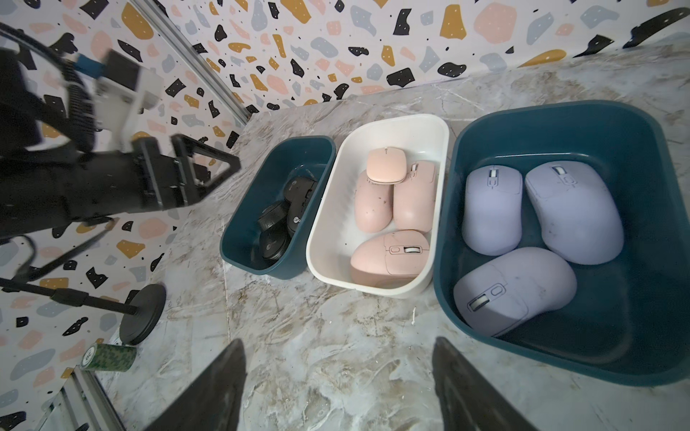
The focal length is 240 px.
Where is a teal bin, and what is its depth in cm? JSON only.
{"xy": [616, 337], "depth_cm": 20.2}
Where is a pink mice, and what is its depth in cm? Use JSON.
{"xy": [415, 192], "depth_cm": 31.9}
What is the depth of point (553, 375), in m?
0.21
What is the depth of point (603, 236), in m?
0.22
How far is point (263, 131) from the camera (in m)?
0.68
